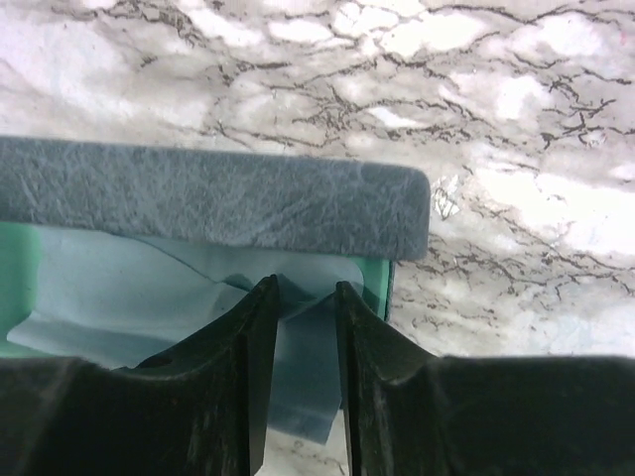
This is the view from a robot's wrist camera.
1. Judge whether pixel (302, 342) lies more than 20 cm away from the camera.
No.
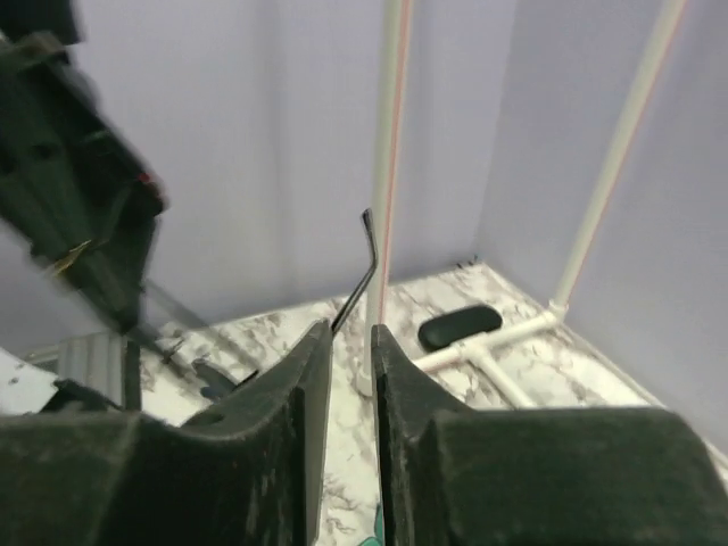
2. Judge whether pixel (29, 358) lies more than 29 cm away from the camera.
Yes.
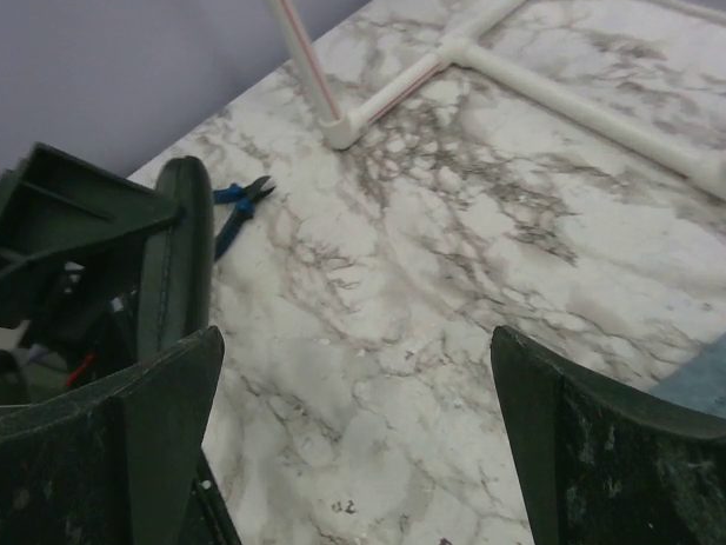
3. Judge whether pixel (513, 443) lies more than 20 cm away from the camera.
No.
